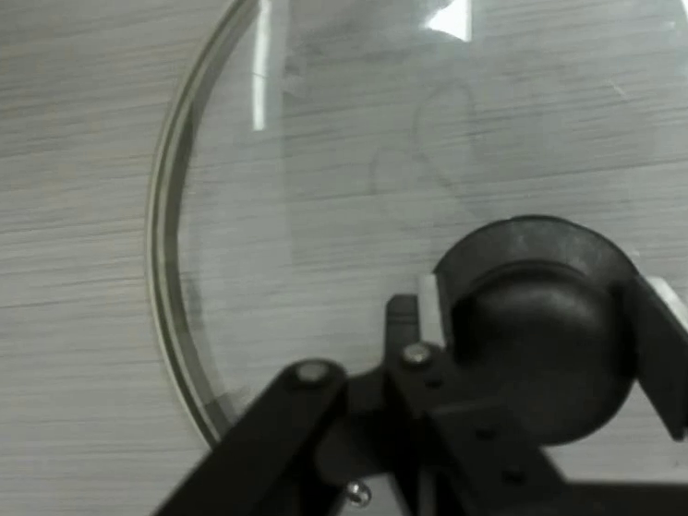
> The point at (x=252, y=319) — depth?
25.0 centimetres
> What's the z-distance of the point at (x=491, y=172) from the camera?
21.3 centimetres
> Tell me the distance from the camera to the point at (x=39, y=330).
27.6 centimetres
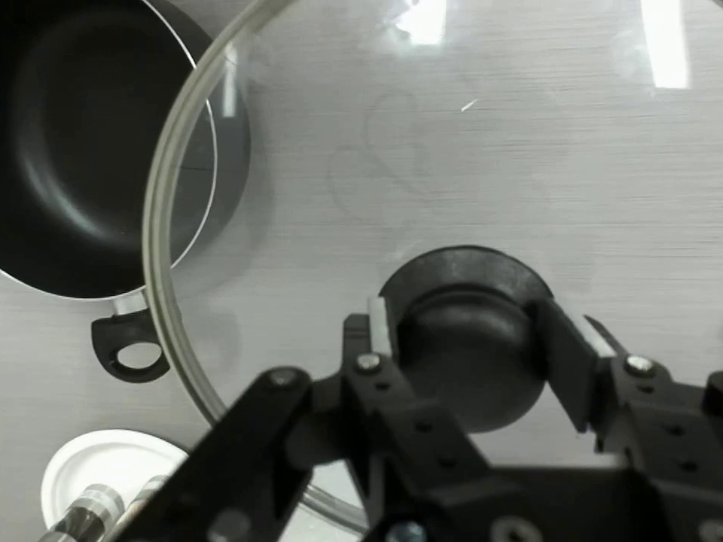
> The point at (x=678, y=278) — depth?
46.5 centimetres
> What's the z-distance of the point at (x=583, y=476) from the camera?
9.4 centimetres
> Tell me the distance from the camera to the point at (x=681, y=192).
44.5 centimetres
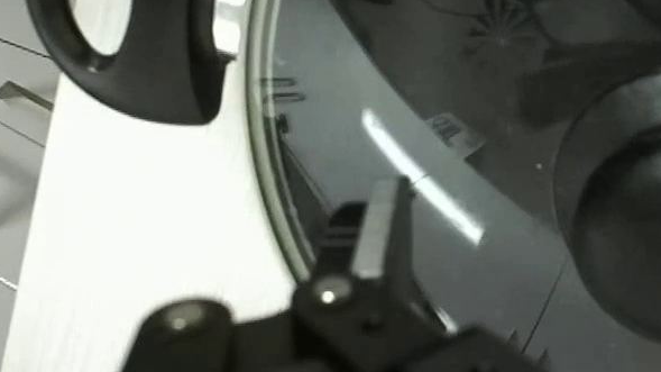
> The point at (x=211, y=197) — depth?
41.4 centimetres
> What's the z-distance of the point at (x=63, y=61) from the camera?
26.5 centimetres
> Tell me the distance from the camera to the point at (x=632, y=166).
15.6 centimetres
